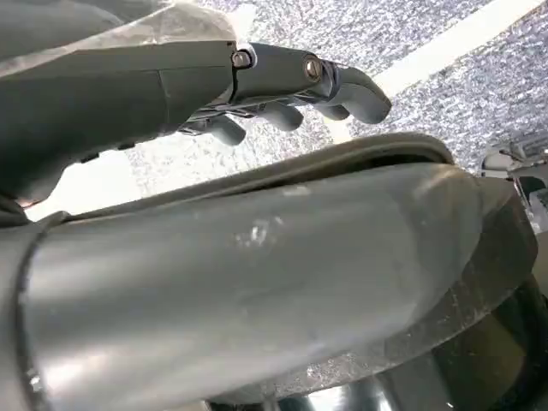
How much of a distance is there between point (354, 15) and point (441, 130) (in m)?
0.266

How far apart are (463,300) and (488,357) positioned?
0.019 meters

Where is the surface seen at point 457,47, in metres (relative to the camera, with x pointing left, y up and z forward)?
(-0.289, 0.249, 0.569)

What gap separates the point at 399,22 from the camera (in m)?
0.620

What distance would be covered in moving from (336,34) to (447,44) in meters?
0.213

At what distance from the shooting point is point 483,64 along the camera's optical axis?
21.66 inches

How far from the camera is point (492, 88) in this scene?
55.0cm

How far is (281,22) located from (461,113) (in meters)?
0.424

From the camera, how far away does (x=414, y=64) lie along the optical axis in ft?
2.037

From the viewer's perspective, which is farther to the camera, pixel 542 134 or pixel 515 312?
pixel 542 134

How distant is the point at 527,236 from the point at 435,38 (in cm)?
61.1

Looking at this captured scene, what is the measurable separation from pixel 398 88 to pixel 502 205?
0.630 metres

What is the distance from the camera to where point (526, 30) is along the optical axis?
50.4cm

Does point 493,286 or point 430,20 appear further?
point 430,20

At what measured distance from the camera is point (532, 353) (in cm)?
8.3

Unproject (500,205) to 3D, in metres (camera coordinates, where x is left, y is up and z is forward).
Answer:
(-0.052, 0.000, 0.083)

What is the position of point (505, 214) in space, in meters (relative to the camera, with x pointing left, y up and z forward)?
(-0.053, -0.002, 0.082)

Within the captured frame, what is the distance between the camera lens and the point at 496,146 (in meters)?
0.566

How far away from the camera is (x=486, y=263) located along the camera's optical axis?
0.248ft

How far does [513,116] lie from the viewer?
0.540 m
